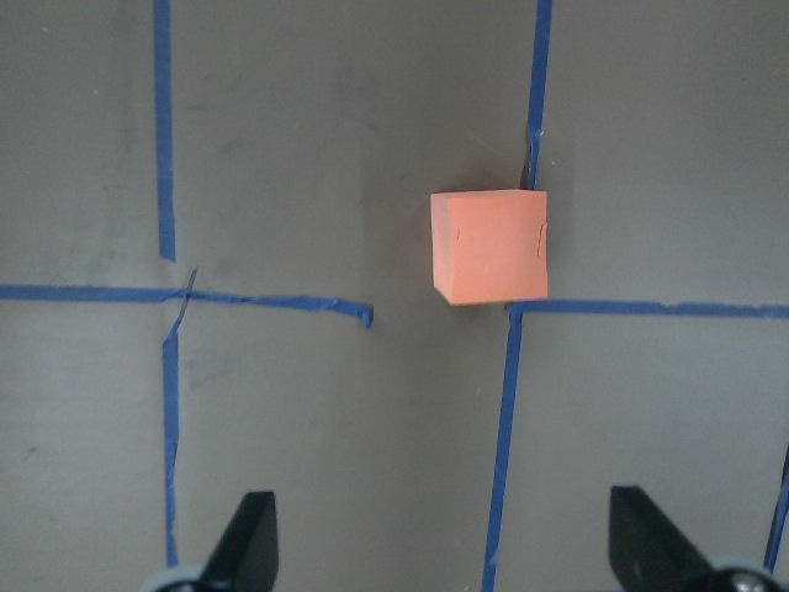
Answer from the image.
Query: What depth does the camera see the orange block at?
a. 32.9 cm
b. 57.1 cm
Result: a
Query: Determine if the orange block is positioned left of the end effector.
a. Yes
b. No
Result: b
